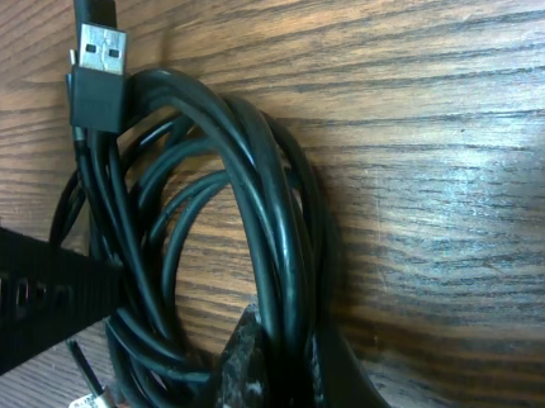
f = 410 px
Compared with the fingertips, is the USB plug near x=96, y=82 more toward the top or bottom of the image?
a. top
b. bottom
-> a.
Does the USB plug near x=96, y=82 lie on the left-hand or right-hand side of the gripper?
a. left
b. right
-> a.
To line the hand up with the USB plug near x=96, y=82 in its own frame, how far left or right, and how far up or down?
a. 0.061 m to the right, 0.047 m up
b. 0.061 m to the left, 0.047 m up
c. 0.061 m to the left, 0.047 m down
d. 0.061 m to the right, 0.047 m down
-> b.
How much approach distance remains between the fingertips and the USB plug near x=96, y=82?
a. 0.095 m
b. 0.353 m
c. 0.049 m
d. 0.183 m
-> c.
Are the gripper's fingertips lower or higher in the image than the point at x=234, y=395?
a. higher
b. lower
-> a.
